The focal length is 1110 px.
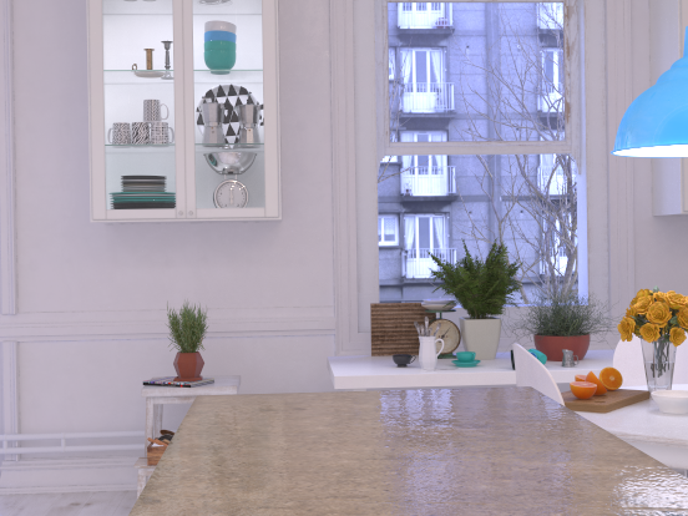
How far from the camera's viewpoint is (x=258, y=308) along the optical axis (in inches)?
206

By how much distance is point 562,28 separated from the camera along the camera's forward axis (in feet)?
17.9

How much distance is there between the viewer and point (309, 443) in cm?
161

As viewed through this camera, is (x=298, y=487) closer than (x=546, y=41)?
Yes

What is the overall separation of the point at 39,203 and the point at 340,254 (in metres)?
1.42

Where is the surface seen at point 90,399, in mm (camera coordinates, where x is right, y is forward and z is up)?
(-1183, 5197, -660)

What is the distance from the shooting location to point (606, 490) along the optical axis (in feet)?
4.16

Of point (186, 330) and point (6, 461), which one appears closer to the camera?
point (186, 330)

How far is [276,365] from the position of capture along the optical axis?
524 centimetres

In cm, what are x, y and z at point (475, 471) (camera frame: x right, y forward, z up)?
(17, 139, -27)

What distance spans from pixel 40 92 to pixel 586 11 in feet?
8.62

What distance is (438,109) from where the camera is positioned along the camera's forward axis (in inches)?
213

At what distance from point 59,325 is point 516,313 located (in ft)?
7.10

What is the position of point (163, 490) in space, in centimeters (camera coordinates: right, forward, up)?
(-21, 132, -28)

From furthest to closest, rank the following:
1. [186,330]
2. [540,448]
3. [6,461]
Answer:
[6,461] > [186,330] > [540,448]

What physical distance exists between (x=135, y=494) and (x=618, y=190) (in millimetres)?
2690

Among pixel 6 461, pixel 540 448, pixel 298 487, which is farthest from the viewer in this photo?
pixel 6 461

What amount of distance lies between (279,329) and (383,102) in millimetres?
1212

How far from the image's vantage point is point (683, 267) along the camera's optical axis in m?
5.34

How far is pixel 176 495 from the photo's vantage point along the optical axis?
1290mm

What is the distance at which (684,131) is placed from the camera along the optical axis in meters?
3.32

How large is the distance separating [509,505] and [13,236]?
4285mm
